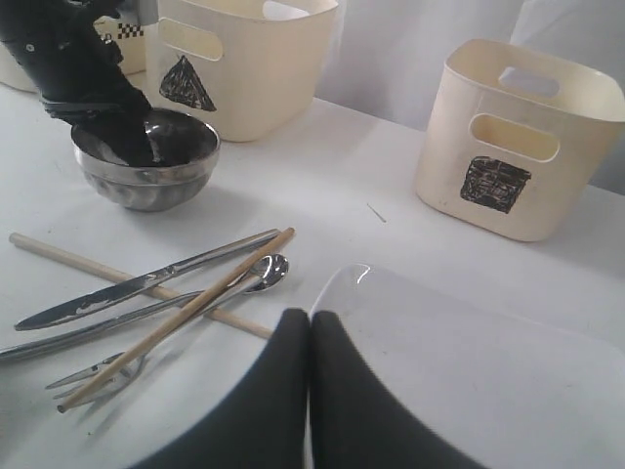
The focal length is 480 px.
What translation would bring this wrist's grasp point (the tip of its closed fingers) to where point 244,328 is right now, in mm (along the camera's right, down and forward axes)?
(-47, 50, 222)

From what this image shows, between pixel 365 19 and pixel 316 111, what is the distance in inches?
6.24

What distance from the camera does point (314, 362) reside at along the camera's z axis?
0.304ft

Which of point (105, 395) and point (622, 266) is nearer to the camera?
point (105, 395)

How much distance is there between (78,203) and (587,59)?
2.078 ft

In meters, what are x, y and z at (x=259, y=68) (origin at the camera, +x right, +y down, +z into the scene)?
(-0.056, -0.156, 0.520)

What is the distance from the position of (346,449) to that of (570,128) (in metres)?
0.41

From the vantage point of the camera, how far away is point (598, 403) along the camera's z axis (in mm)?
337

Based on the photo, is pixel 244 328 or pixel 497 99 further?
pixel 497 99

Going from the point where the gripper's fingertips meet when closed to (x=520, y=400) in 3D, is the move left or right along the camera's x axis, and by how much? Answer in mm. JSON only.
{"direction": "right", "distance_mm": 142}

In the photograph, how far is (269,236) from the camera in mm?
428

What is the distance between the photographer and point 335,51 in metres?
0.76

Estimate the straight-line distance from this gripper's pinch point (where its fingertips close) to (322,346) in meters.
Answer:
0.03

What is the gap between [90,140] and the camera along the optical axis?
0.40 m

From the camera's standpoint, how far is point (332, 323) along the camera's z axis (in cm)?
10.5

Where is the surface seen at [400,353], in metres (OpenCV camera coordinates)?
(0.064, 0.100, 0.346)

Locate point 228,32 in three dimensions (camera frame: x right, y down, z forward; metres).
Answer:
(-0.084, -0.182, 0.488)

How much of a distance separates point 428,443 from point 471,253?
0.42 metres

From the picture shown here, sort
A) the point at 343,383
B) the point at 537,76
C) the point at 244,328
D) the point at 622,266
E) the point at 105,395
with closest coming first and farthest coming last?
the point at 343,383 → the point at 105,395 → the point at 244,328 → the point at 622,266 → the point at 537,76

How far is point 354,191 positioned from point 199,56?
22.1 centimetres

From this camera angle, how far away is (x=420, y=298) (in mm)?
397

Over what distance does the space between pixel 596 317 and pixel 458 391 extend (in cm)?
17.3

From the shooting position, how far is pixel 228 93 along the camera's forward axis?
0.54 meters

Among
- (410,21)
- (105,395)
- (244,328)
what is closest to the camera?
(105,395)

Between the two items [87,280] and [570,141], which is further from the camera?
[570,141]

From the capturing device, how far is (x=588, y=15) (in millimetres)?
614

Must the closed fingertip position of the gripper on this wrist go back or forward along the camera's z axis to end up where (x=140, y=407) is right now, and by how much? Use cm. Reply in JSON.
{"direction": "forward", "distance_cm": 16.2}
